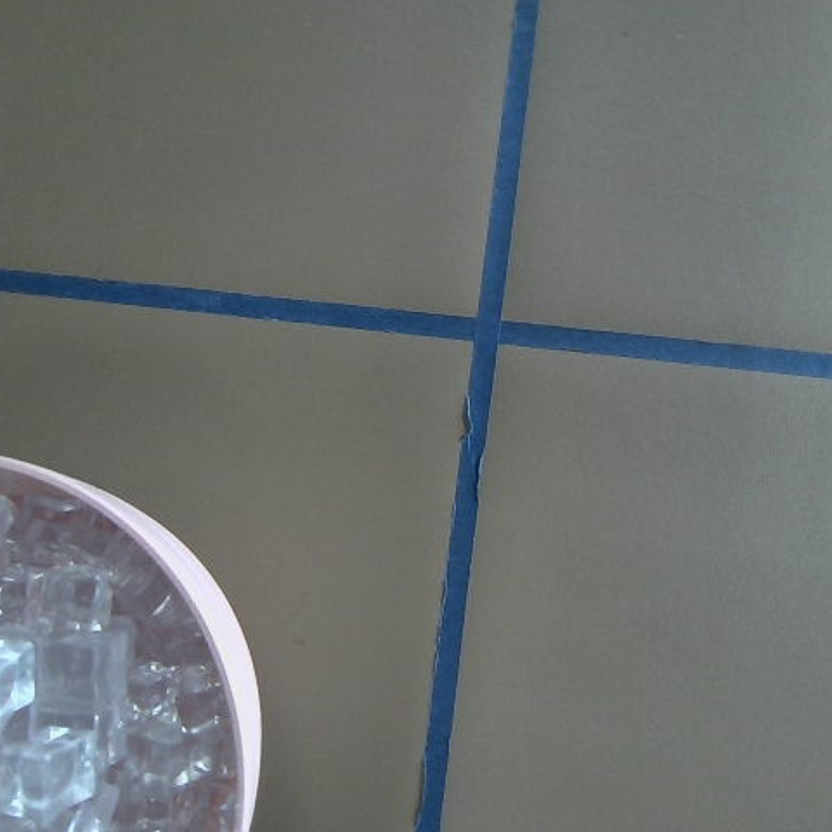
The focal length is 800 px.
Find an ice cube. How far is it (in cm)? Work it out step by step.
Location: (47, 775)
Endpoints: (0, 770), (96, 782)
Size in pixels = √((96 − 0)² + (782 − 770)²) = 97 px
Actual size ≈ 3.4 cm
Distance from the camera = focal length × actual size ÷ size in pixels = 800 × 3.4 ÷ 97 = 28.0 cm
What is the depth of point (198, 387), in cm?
34.9
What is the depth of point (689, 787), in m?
0.327
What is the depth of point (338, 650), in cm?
33.9
